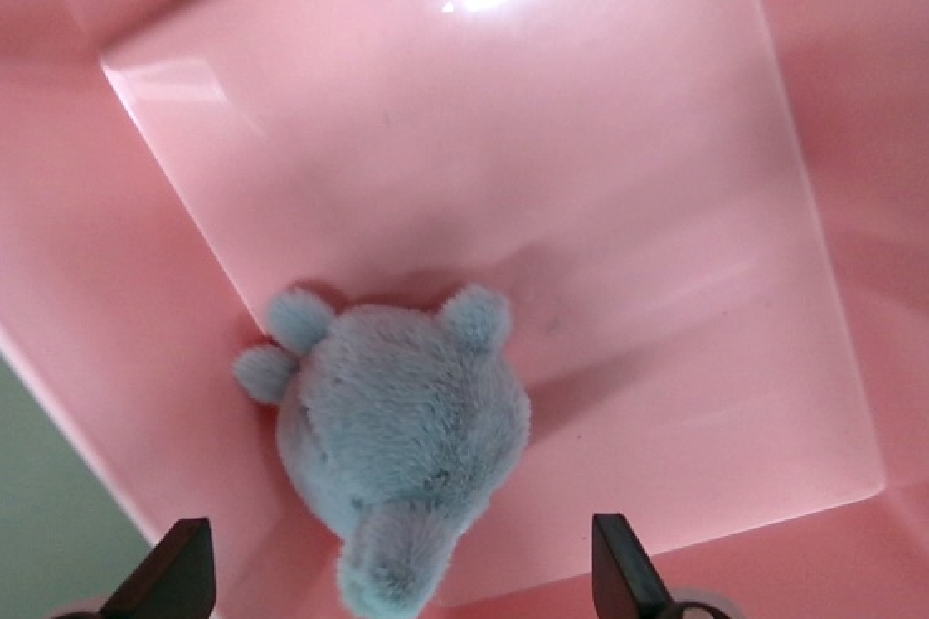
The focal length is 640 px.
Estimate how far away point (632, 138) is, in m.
0.22
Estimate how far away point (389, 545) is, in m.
0.19
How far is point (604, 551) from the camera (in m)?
0.14
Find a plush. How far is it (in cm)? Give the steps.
Position in the image: (400, 430)
Edges: (293, 482), (515, 377)
Size in pixels = sqrt((515 - 293)**2 + (482 - 377)**2) = 246 px
Physical size ~ 8.7 cm
Depth = focal length * physical size / size in pixels = 640 * 8.7 / 246 = 22.6 cm
